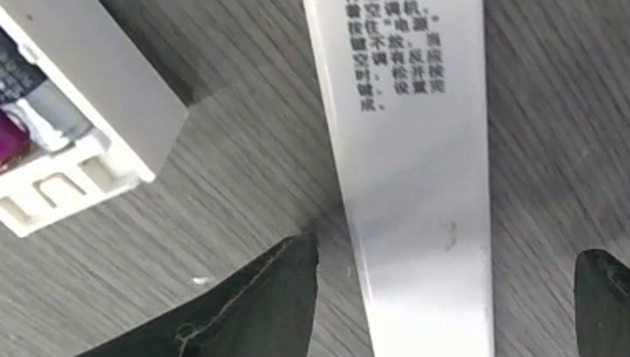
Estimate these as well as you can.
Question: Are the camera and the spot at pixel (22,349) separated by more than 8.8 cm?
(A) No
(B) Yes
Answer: (B) Yes

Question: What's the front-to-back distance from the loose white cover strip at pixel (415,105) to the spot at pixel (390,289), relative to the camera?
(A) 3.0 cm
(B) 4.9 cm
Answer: (A) 3.0 cm

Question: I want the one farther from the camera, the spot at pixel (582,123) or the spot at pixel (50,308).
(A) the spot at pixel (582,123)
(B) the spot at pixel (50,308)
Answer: (B) the spot at pixel (50,308)

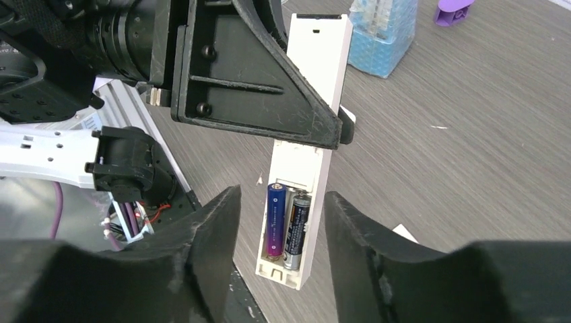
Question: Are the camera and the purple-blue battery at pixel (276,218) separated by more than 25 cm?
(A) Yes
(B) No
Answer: (B) No

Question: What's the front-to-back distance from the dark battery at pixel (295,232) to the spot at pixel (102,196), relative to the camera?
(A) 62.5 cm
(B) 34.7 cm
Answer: (B) 34.7 cm

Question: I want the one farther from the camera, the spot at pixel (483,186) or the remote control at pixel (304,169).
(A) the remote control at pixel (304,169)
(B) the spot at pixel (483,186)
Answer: (B) the spot at pixel (483,186)

